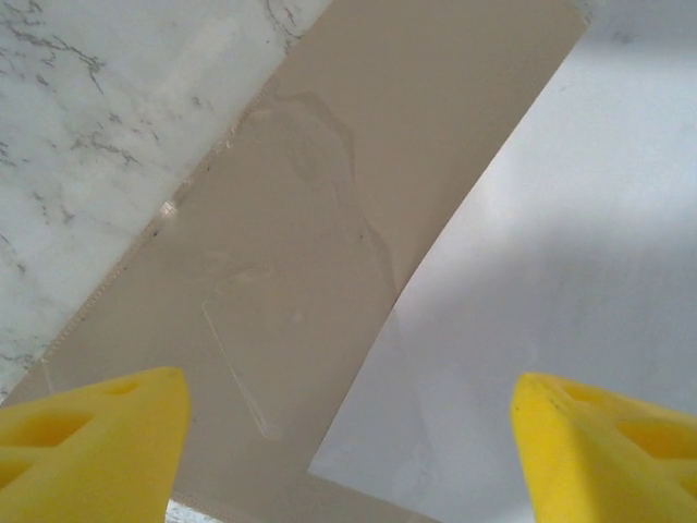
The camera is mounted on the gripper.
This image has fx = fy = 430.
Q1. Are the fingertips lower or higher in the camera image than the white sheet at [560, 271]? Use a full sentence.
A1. The fingertips are lower in the camera image.

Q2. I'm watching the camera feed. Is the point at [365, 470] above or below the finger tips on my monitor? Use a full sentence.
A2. In the image, the point at [365, 470] is below the finger tips.

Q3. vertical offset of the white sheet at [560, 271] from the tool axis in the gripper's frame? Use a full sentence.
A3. For the arm to point straight at the white sheet at [560, 271], its up/down shift in the gripper frame is 5 centimetres down.

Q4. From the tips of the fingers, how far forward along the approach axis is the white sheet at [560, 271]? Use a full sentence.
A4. Moving straight along its axis, the tool tip reaches the level of the white sheet at [560, 271] after 14 centimetres.

